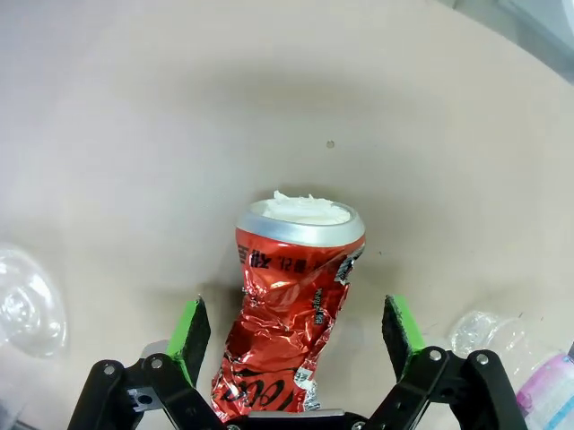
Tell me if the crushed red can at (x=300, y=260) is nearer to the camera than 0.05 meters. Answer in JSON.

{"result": false}

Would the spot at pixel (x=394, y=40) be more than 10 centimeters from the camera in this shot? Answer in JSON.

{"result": true}

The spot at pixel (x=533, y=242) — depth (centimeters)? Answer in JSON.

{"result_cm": 18.3}

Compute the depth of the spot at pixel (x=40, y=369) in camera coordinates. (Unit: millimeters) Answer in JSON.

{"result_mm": 163}

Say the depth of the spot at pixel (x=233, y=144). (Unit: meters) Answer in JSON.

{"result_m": 0.147}

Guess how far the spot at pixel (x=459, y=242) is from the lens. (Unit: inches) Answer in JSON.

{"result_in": 6.8}

